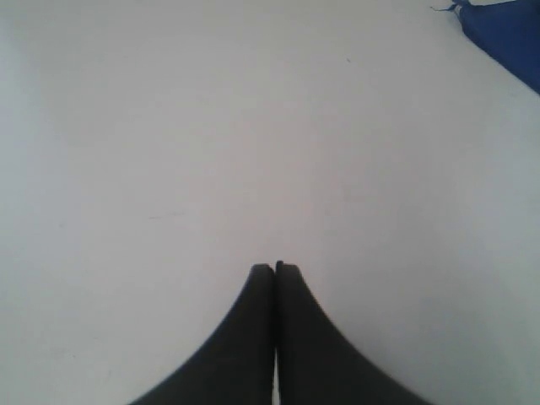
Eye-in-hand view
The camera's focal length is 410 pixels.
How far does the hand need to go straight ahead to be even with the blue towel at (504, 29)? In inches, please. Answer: 13 inches.
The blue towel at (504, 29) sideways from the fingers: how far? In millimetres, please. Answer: 228 millimetres right.
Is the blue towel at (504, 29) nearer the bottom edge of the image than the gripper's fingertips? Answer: No.
